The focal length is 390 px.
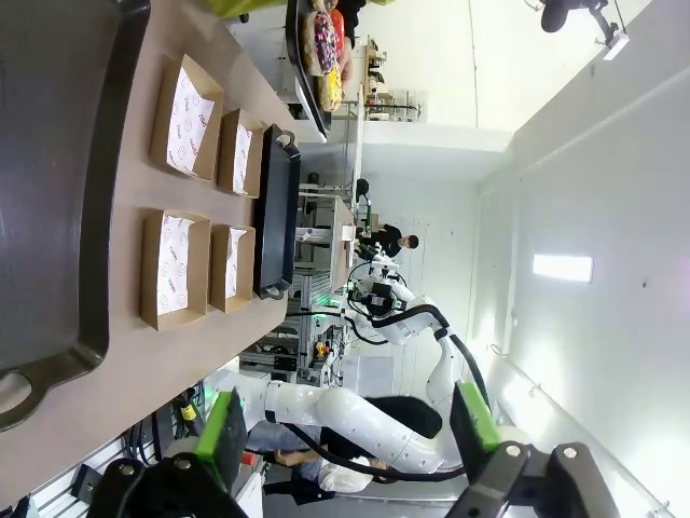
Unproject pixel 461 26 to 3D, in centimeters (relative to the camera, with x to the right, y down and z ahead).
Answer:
(159.0, -321.6, 444.7)

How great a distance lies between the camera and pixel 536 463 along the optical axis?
0.269 ft

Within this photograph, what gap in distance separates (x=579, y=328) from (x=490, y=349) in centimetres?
198.2

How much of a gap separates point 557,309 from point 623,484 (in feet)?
5.177

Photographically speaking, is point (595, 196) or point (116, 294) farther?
point (595, 196)

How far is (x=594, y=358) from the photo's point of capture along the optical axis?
215.3 cm

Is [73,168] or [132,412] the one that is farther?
[132,412]

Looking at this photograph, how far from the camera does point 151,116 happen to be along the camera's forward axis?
0.407 m

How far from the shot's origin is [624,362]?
5.917 feet

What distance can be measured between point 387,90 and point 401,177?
3.870 ft

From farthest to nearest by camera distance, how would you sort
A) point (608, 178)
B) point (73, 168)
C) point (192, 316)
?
point (608, 178), point (192, 316), point (73, 168)

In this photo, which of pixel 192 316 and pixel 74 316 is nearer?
pixel 74 316

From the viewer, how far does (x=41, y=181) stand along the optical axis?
251 mm

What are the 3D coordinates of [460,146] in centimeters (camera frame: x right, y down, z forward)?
(136.3, -137.9, 430.2)

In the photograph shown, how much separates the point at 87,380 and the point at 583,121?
313.0cm

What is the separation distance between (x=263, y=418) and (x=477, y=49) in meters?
5.147

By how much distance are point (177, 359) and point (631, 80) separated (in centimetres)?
260.8

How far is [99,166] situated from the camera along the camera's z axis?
1.027 feet

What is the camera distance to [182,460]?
0.094m

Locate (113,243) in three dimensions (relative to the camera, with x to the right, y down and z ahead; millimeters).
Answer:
(-247, -22, 368)

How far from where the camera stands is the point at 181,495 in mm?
85

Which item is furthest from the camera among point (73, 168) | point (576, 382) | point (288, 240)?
point (576, 382)

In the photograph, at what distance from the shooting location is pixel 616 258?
2.009 meters
